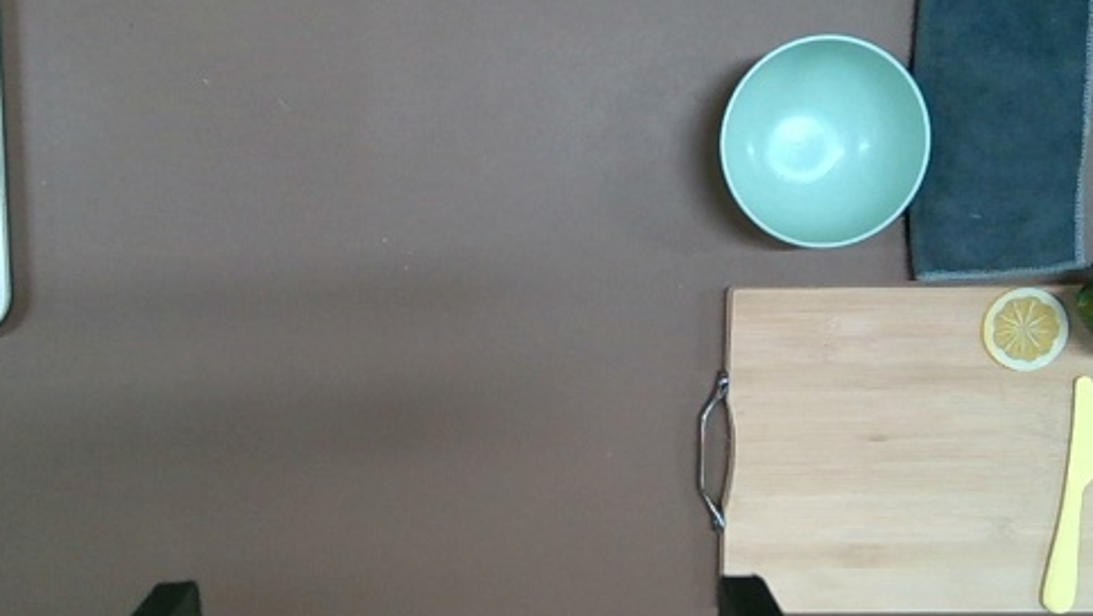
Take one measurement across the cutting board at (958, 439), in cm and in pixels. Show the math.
Physical span ~ 23.3 cm
Opposite edges: (958, 288), (958, 610)
Span in the image = 610 - 288 = 322 px
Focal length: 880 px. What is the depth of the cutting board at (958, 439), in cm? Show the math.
Depth = focal length * physical span / span in the image = 880 * 23.3 / 322 = 63.7 cm
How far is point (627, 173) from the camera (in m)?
0.601
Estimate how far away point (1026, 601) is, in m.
0.625
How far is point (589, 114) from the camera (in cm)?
59.7
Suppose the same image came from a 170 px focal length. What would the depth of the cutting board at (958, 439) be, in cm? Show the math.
Depth = focal length * physical span / span in the image = 170 * 23.3 / 322 = 12.3 cm
